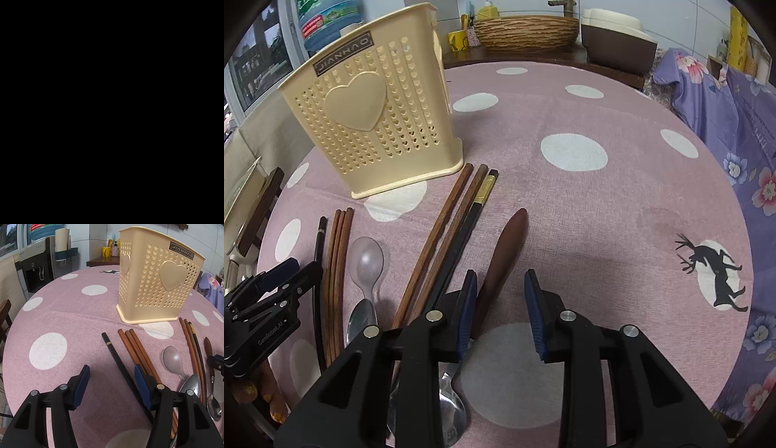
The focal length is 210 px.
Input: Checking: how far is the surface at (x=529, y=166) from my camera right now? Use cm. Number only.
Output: 19.0
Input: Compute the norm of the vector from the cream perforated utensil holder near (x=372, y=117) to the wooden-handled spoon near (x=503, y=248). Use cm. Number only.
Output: 14.3
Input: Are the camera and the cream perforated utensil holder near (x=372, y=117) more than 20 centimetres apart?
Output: No.
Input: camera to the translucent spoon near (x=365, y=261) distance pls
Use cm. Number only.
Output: 13.4
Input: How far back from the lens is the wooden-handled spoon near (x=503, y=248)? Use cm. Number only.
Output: 13.9
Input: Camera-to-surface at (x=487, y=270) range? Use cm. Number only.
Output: 13.5
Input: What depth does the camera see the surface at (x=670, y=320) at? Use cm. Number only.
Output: 9.8
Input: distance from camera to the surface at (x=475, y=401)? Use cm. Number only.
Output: 8.9
